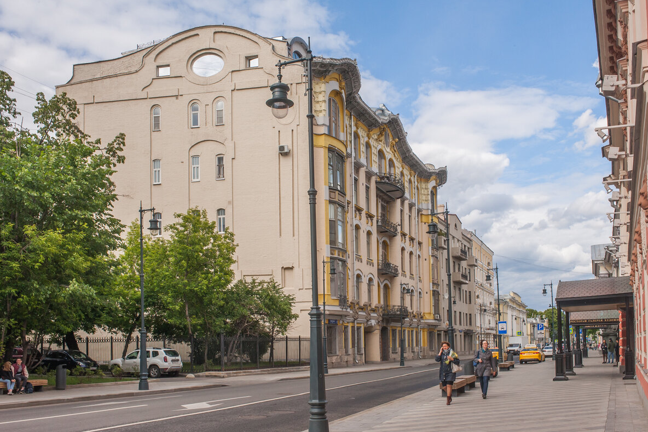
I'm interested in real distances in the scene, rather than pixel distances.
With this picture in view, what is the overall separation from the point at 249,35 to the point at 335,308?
20.4m

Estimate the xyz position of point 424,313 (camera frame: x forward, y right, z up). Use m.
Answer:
(70.92, 10.84, -10.43)

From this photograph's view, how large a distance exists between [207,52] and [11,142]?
2161cm

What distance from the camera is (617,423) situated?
41.1 feet

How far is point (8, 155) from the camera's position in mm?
26191

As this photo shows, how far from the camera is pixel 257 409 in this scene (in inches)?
687

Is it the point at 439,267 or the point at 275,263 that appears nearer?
the point at 275,263

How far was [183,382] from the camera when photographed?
29.3 meters

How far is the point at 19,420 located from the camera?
15.0 meters

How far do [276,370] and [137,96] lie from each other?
77.0ft

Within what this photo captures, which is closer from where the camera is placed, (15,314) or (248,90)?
(15,314)

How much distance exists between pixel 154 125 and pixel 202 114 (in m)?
3.76

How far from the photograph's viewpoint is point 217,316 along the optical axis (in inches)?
1427

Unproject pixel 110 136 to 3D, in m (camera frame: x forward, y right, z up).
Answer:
(48.70, -15.71, 5.87)

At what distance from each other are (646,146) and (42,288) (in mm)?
21801

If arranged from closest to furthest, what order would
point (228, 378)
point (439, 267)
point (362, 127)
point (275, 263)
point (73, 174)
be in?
point (73, 174) → point (228, 378) → point (275, 263) → point (362, 127) → point (439, 267)

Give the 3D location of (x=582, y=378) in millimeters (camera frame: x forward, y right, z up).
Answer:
(28554, 11155, -6991)

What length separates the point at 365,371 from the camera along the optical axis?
41.1 m

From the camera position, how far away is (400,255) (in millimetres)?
63402

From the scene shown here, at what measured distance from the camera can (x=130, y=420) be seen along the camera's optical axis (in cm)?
1474

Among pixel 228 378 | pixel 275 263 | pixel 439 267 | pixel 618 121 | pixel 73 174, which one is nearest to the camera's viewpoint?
pixel 618 121

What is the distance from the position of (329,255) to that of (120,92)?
64.9 feet
